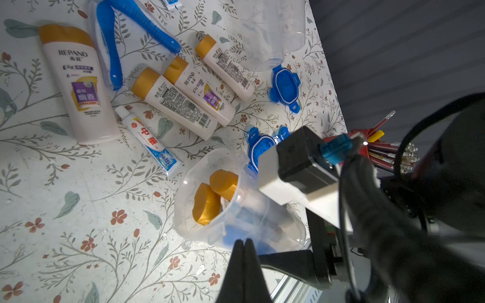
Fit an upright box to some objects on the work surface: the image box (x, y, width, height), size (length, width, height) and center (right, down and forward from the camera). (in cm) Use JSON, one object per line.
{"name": "toothpaste tube", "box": [115, 106, 67, 71], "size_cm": [9.9, 2.3, 2.0], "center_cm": [-12.6, -1.1, 22.3]}

